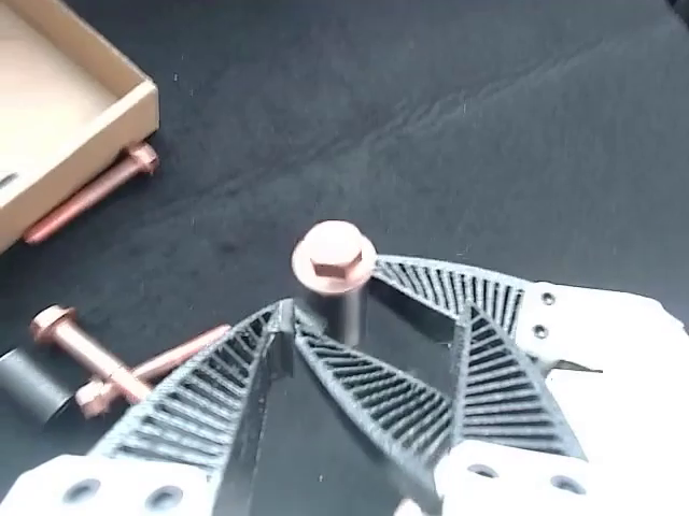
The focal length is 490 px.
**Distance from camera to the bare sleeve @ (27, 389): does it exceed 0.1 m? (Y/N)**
Y

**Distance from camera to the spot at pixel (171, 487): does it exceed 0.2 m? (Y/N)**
N

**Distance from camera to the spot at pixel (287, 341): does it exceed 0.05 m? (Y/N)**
Y

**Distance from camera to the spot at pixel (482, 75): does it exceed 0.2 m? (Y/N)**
Y

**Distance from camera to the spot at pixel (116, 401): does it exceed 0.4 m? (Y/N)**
N

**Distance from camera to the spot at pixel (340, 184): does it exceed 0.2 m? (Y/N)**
Y

